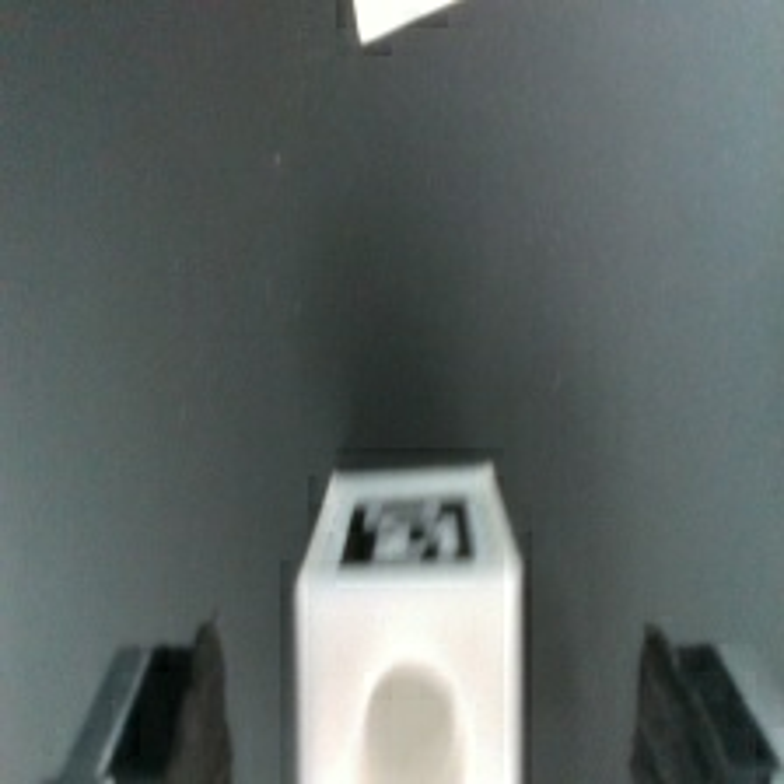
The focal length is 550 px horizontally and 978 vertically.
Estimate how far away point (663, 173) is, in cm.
10.0
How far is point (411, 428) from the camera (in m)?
0.105
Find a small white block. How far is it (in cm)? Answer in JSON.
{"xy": [411, 582], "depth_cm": 7.8}
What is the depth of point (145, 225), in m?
0.104
